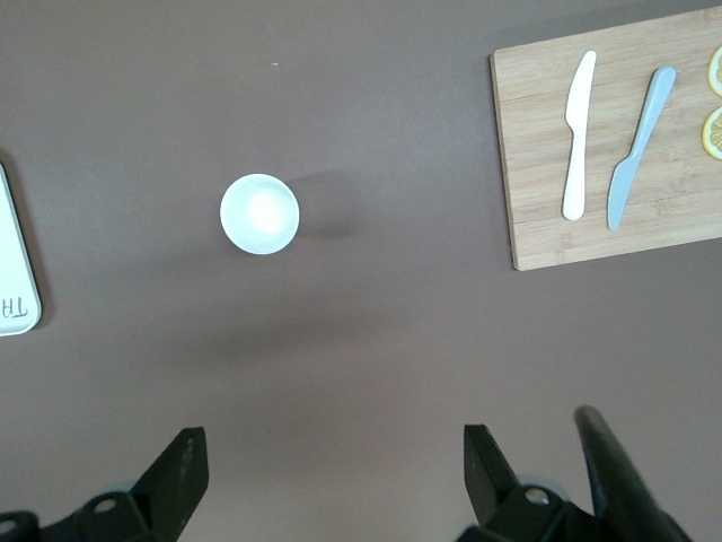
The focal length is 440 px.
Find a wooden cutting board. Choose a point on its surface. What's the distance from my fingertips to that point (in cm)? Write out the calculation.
Where the fingertips would meet: at (334, 431), depth ≈ 16.4 cm
Wooden cutting board: at (675, 194), depth ≈ 47.6 cm
Forward = object depth - fingertip depth = 47.6 - 16.4 = 31.2 cm
Right of the fingertips ≈ 35.4 cm
Down from the fingertips ≈ -14.6 cm
Distance = sqrt(forward^2 + right^2 + down^2) = sqrt(31.2^2 + 35.4^2 + (-14.6)^2) = 49.4 cm
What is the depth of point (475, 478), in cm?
13.4
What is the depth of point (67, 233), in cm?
50.5
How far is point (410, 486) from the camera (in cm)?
56.7
